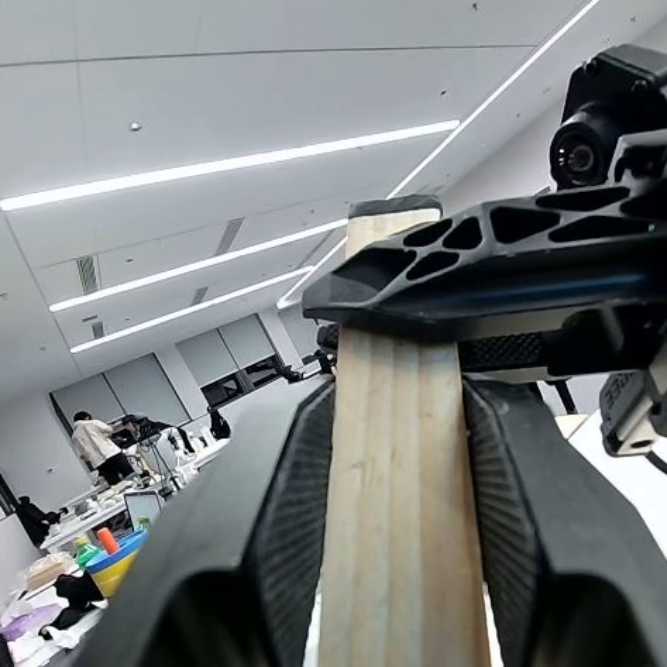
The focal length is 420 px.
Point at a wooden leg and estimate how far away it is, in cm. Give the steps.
Pixel: (392, 526)
Edge pixels: (329, 497), (471, 497)
Size in pixels = 471 - 329 = 142 px
Physical size ≈ 2.8 cm
Depth = focal length * physical size / size in pixels = 420 * 2.8 / 142 = 8.3 cm
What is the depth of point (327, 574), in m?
0.078
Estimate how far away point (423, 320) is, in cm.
9.5
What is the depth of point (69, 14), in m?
1.685
